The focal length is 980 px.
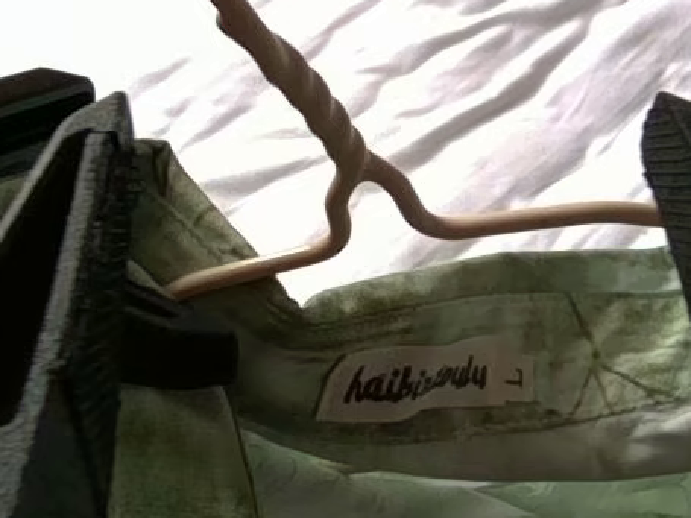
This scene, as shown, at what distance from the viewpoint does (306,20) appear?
0.705 meters

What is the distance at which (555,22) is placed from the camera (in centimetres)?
64.1

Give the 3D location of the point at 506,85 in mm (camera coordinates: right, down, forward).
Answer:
(103, -113, 631)

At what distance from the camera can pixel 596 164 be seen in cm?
59.1

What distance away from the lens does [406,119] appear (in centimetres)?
64.2

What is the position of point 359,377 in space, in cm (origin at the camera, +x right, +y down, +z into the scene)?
(0.2, 2.2, 18.6)

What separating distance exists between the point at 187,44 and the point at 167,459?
59.4 centimetres

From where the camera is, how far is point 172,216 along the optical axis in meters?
0.187

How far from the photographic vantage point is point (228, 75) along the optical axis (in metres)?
0.705

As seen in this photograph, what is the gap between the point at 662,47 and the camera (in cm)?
60.8

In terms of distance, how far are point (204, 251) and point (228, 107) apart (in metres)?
0.526

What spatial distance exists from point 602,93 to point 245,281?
0.479 m

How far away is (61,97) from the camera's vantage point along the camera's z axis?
230 mm

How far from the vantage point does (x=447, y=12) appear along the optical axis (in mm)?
668

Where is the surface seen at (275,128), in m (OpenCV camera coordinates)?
(-0.050, -0.091, 0.670)
